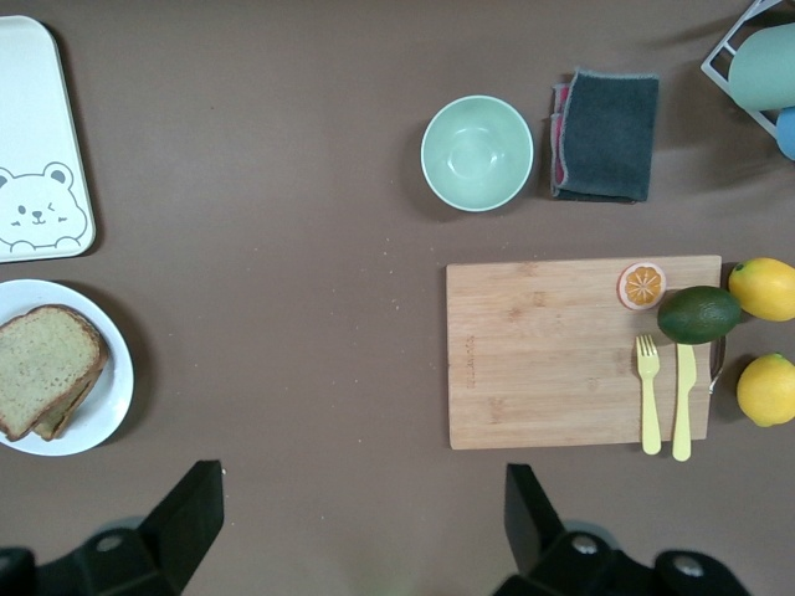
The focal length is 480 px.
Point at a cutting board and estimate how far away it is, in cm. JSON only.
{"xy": [542, 332], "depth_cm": 58.8}
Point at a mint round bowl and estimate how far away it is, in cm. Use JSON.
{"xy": [476, 154], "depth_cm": 54.6}
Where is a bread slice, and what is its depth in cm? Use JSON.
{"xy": [54, 350], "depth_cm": 56.4}
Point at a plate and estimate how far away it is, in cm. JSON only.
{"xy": [101, 415], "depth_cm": 60.4}
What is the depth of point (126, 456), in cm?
64.2
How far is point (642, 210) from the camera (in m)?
0.574
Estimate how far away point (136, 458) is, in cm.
64.2
